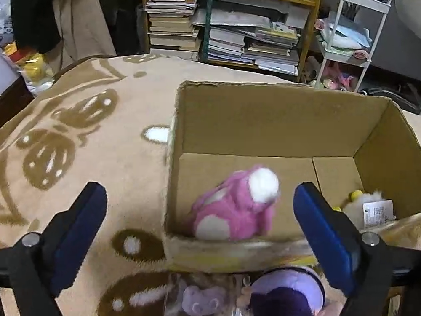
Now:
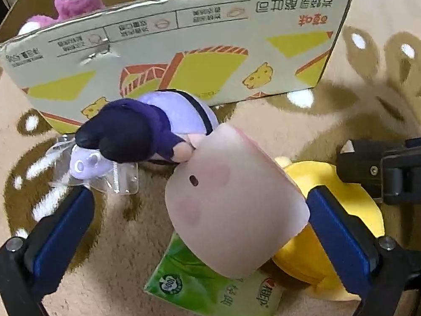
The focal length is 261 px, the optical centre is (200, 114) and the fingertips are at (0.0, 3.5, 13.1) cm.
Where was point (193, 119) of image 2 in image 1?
[320, 300]
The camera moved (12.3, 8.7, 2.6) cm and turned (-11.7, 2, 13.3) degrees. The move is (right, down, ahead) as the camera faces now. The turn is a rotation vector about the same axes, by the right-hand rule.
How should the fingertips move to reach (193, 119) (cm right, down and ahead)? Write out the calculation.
Same point in image 1: (320, 300)
Lens distortion: too large to triangulate
Depth by eye ≈ 15.8 cm
Right of the camera = (x − centre x) × depth ÷ focal length = (193 − 200) × 15.8 ÷ 261 = -0.4 cm
Down from the camera = (y − centre y) × depth ÷ focal length = (119 − 114) × 15.8 ÷ 261 = 0.3 cm
Offset = (right, down, depth) − fingertips = (-0.4, 0.3, 15.8) − (0.0, 3.5, 13.1) = (-0.4, -3.2, 2.7) cm
Between the fingers? no
